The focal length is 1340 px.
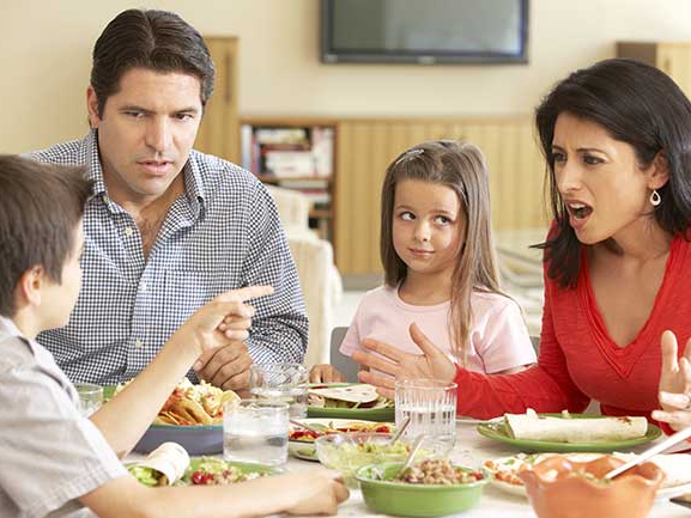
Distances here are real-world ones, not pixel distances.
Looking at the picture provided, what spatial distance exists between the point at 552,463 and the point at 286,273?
46.4 inches

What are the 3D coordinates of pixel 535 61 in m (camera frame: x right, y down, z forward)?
(1.28, -1.33, 8.97)

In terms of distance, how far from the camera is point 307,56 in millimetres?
8668

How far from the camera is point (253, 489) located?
1584 millimetres

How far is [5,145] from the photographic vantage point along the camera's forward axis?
8.43m

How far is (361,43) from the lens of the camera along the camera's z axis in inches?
338

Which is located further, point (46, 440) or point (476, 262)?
point (476, 262)

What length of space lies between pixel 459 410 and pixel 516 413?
13cm

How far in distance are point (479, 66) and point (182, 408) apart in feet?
23.7

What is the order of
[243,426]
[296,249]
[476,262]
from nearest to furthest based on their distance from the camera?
1. [243,426]
2. [476,262]
3. [296,249]

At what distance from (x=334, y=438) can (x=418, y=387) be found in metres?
0.19

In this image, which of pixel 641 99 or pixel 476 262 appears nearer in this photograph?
pixel 641 99

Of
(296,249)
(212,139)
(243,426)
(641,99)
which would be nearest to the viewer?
(243,426)

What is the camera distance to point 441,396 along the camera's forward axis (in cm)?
192

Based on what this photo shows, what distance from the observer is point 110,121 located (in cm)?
248

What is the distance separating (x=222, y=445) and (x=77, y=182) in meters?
0.48

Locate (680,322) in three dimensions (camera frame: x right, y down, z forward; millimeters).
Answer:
(550, 104, 2179)

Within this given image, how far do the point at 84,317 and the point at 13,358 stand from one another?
3.27 ft

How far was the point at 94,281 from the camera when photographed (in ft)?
8.24

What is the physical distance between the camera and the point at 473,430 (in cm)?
212

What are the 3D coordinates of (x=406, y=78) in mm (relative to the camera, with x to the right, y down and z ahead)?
(403, -1192, 8812)

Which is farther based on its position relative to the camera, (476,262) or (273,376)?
(476,262)

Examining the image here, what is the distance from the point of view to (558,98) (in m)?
2.27
